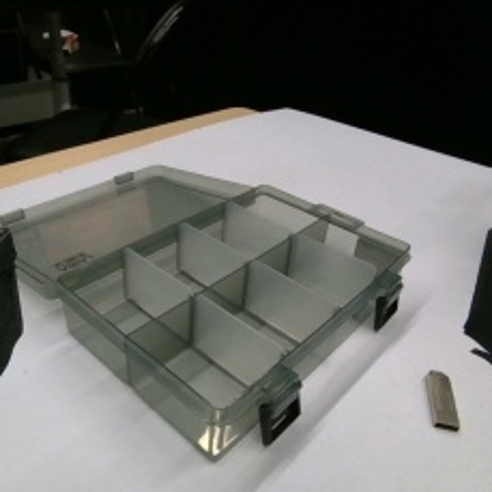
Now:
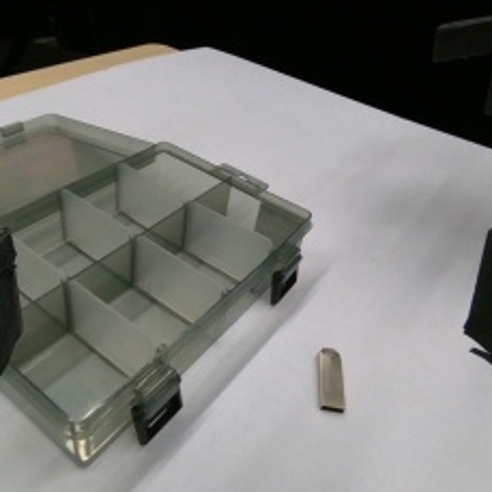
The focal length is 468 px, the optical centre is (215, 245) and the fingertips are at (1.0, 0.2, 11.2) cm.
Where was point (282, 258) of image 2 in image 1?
[385, 284]
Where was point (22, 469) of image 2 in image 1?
[156, 461]
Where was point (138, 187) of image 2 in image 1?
[244, 224]
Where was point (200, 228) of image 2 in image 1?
[304, 259]
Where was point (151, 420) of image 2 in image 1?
[275, 421]
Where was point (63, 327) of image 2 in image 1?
[184, 342]
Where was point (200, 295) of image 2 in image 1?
[311, 314]
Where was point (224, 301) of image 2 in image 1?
[336, 318]
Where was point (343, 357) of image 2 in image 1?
[452, 379]
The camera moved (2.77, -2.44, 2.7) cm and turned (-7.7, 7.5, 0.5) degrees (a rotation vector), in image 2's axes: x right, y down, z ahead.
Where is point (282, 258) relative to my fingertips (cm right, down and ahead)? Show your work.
Same point in image 1: (385, 284)
Lens distortion: small
Without the rotation = (385, 284) rotated by (7.7, -7.5, -0.5) degrees = (318, 219)
Shift in y = 219 - 258 = -39 px
Pixels from centre = 219 - 245 = -26 px
Depth = (focal length · move down - pixels from centre · move ahead) / shift = (468 · (-2.44) - (-26) · 2.7) / (-39) = (-1141.92 - (-70.2)) / (-39) = -1071.72 / (-39) = 27.5 cm
Right of the camera = (x - centre x) · depth / focal length = (282 - 215) · 27.5 / 468 = 3.9 cm
Down from the camera = (y - centre y) · depth / focal length = (258 - 245) · 27.5 / 468 = 0.8 cm
From the fingertips = (right, down, depth) - fingertips = (3.9, 0.8, 27.5) - (1.0, 0.2, 11.2) = (2.9, 0.6, 16.3) cm
If I closed now, would that point be between the fingertips? no
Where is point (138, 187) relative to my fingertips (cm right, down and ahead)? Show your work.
Same point in image 1: (244, 224)
Lens distortion: small
Without the rotation = (244, 224) rotated by (7.7, -7.5, -0.5) degrees = (182, 160)
Shift in x = 182 - 138 = 44 px
Pixels from centre = 182 - 215 = -33 px
Depth = (focal length · move right - pixels from centre · move ahead) / shift = (468 · 2.77 - (-33) · 2.7) / 44 = (1296.36 - (-89.1)) / 44 = 1385.46 / 44 = 31.5 cm
Right of the camera = (x - centre x) · depth / focal length = (138 - 215) · 31.5 / 468 = -5.2 cm
Down from the camera = (y - centre y) · depth / focal length = (187 - 245) · 31.5 / 468 = -3.9 cm
From the fingertips = (right, down, depth) - fingertips = (-5.2, -3.9, 31.5) - (1.0, 0.2, 11.2) = (-6.2, -4.1, 20.3) cm
If I closed now, would that point be between the fingertips? no
